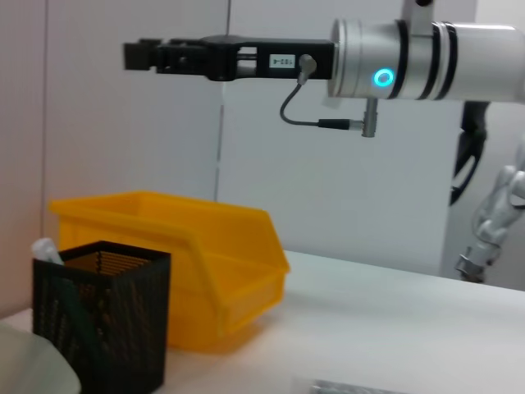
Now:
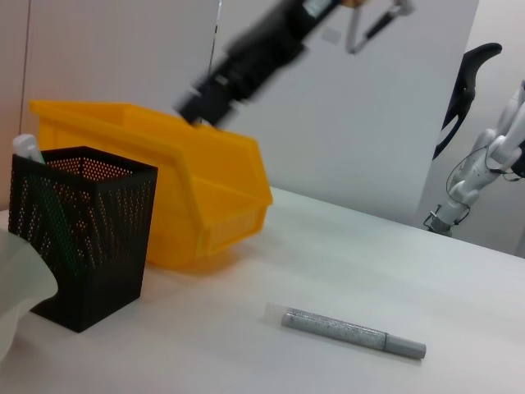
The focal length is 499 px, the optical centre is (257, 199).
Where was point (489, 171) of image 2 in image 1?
[513, 207]
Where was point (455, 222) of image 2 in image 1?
[488, 263]
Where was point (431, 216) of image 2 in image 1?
[461, 259]
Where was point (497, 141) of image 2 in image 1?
[517, 177]
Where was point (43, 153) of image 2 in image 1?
[61, 253]
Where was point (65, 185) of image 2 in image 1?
[83, 283]
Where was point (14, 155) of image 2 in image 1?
[34, 259]
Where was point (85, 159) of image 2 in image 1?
[103, 253]
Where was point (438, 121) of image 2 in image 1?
[447, 169]
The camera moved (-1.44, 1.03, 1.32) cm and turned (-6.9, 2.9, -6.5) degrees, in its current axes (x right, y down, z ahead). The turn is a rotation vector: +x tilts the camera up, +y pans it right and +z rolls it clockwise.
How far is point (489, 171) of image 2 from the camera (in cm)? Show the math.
Same point in image 1: (513, 207)
Lens distortion: small
Without the rotation = (513, 207) rotated by (6.9, -2.9, 6.5) degrees = (483, 174)
Parallax in x = 483 − 489 = -6 px, too small to triangulate
Depth ≈ 176.9 cm
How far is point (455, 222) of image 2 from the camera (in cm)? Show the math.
Same point in image 1: (488, 263)
Lens distortion: small
Without the rotation = (488, 263) rotated by (6.9, -2.9, 6.5) degrees = (451, 225)
Parallax in x = 451 − 455 = -4 px, too small to triangulate
Depth ≈ 193.8 cm
